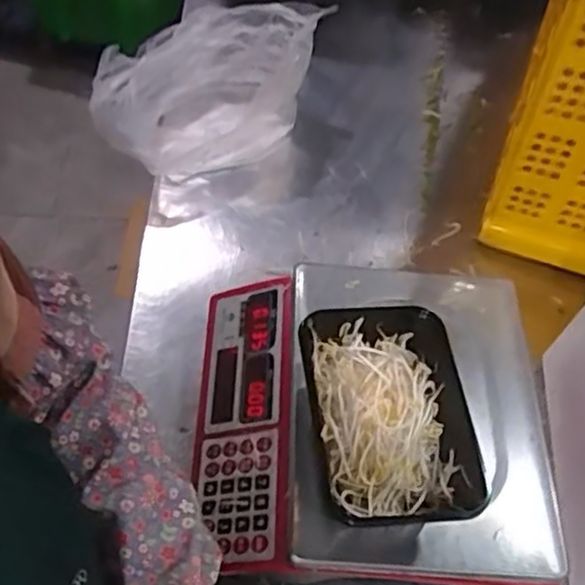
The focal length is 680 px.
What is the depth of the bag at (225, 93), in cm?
87.3
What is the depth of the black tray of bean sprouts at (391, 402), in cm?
55.3
